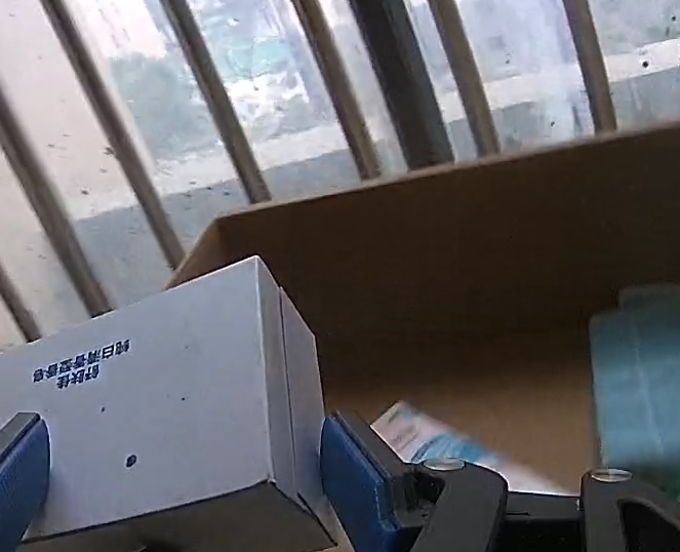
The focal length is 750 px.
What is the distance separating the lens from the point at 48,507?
0.427 ft

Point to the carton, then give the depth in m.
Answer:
(498, 204), 0.409 m

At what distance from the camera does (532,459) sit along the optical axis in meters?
0.362

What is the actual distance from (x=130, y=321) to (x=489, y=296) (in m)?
0.316

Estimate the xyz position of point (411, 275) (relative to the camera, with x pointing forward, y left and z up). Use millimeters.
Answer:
(447, -42, 0)

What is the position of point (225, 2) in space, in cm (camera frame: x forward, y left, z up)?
(71.8, 10.7, 27.0)

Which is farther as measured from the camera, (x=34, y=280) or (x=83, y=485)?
(x=34, y=280)

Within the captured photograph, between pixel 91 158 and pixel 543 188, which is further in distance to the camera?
pixel 91 158

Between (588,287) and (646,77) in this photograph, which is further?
(646,77)

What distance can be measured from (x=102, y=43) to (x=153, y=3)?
0.074 meters

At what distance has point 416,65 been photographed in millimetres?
734

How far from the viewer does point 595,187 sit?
0.390 metres

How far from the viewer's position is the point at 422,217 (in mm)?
422

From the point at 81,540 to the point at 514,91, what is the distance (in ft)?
2.203

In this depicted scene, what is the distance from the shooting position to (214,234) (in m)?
0.452

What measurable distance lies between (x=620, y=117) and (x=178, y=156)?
1.504 feet

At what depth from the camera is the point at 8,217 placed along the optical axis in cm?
83.5

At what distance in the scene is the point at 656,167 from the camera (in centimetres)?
37.6
